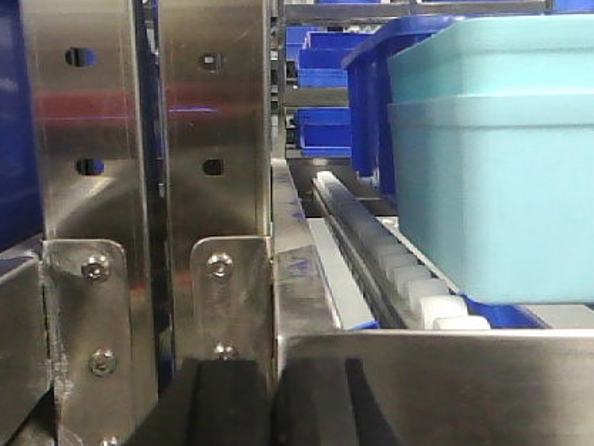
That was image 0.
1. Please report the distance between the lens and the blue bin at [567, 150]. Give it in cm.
Somewhere near 33.2cm.
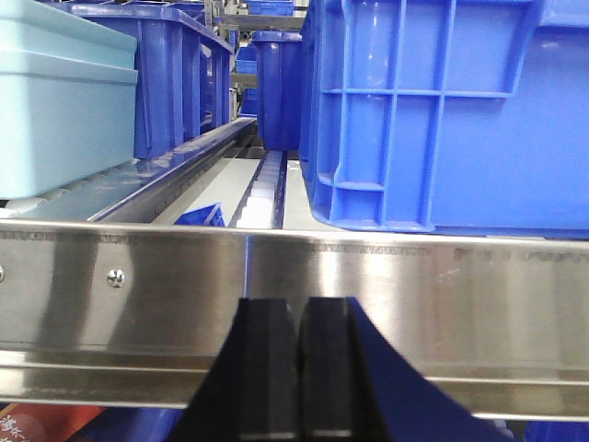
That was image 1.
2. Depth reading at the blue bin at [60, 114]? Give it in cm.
Around 34.8cm.
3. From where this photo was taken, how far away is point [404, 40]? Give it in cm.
The depth is 25.8cm.
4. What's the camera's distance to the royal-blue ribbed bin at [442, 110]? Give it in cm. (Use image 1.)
Somewhere near 26.6cm.
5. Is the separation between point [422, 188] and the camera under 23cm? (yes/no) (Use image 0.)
No.
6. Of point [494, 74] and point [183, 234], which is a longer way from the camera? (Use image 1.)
Point [494, 74] sits farther back.
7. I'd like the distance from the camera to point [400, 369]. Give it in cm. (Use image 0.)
Maybe 23.9cm.
